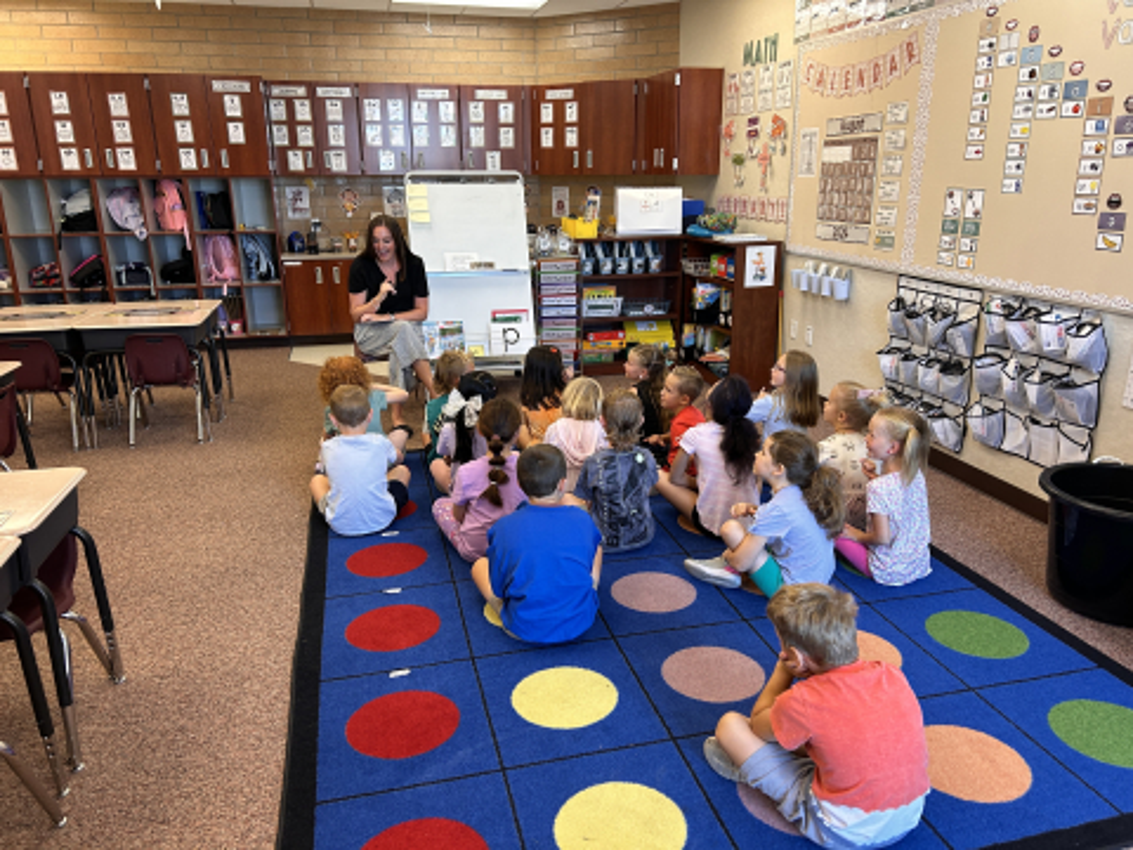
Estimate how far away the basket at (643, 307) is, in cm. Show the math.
Edge pixels: (622, 307), (669, 307)
True size ≈ 39.9 cm
Apparent size = 669 - 622 = 47 px
Focal length ≈ 800 px
Depth = focal length * true size / apparent size = 800 * 39.9 / 47 = 679.1 cm
